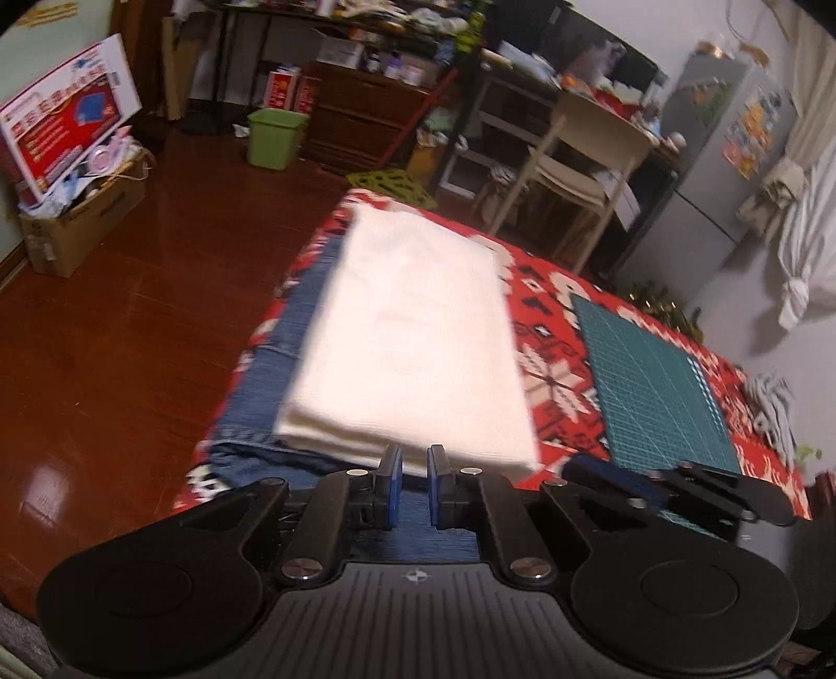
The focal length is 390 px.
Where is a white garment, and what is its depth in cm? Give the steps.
Position in the image: (410, 352)
Edges: (314, 319), (521, 377)
Span in the image = sqrt((521 - 314)^2 + (377 - 319)^2) = 215 px
Physical span ≈ 13.3 cm
Depth = focal length * physical span / span in the image = 390 * 13.3 / 215 = 24.1 cm
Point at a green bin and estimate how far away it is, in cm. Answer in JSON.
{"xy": [274, 128], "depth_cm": 131.6}
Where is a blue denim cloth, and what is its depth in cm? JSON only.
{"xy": [245, 453], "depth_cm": 19.8}
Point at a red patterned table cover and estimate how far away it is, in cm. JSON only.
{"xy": [561, 395], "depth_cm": 36.4}
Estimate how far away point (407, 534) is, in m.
0.205
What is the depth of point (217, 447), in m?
0.189
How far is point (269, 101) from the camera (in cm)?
148.8
